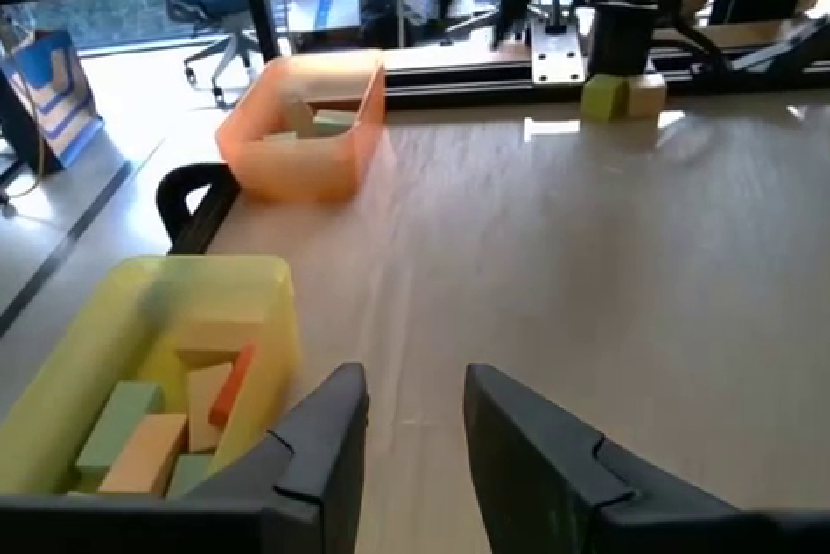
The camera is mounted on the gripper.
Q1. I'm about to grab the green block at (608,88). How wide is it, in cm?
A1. 3.9 cm.

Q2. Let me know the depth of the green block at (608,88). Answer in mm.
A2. 522 mm.

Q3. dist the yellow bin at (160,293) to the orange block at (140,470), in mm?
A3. 132 mm.

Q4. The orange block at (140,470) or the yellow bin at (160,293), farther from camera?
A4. The yellow bin.

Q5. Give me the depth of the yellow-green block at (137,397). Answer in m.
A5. 0.357 m.

